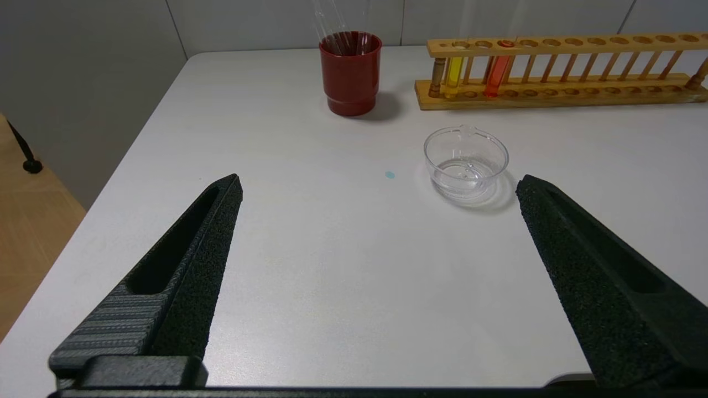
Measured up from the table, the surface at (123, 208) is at 0 cm.
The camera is 28 cm above the table.
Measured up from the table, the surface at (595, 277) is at 21 cm.
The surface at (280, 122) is 0 cm above the table.
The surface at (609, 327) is 21 cm above the table.
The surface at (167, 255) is 21 cm above the table.
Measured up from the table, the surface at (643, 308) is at 22 cm.
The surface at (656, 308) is 22 cm above the table.
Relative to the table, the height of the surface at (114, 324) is 22 cm.
